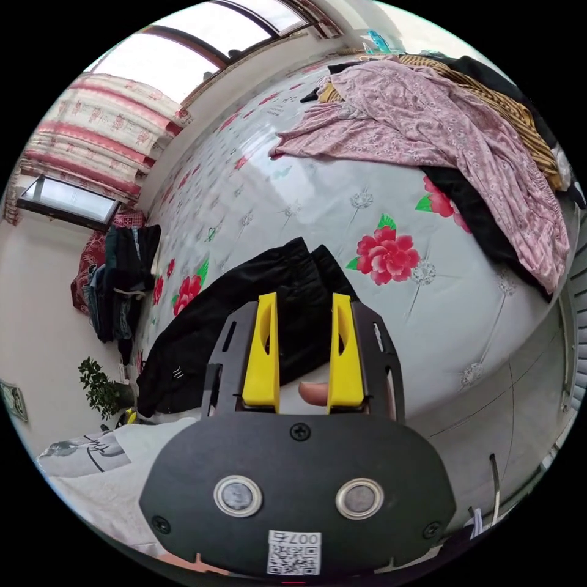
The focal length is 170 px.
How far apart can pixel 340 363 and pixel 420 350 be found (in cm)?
13.9

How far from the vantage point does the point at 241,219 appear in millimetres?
339

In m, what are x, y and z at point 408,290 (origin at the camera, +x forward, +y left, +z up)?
(0.166, -0.126, 0.009)

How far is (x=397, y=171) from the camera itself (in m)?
0.19

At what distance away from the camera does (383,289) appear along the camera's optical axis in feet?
0.59

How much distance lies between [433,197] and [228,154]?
0.71 metres

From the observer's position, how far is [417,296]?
15.9 cm

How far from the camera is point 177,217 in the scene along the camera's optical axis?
0.63 meters

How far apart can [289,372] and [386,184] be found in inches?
11.77

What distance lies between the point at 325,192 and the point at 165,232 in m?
0.88

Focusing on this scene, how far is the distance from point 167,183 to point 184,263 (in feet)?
4.68

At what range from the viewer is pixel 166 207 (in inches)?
34.09

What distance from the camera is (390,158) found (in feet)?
0.62

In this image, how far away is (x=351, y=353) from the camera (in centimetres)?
7.5

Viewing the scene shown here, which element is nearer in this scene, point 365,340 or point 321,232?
point 365,340

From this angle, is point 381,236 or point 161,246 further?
point 161,246

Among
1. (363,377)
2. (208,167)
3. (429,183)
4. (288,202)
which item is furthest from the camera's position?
(208,167)

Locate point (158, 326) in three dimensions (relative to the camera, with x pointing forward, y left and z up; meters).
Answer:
(0.525, 0.517, -0.102)

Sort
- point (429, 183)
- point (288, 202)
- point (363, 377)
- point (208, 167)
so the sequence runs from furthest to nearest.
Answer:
point (208, 167), point (288, 202), point (429, 183), point (363, 377)

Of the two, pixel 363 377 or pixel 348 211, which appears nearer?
pixel 363 377

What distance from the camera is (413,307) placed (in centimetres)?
16.0

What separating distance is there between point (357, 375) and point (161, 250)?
94.3 cm

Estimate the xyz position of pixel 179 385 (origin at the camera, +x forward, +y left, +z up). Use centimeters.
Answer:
(35.8, 30.5, -22.7)
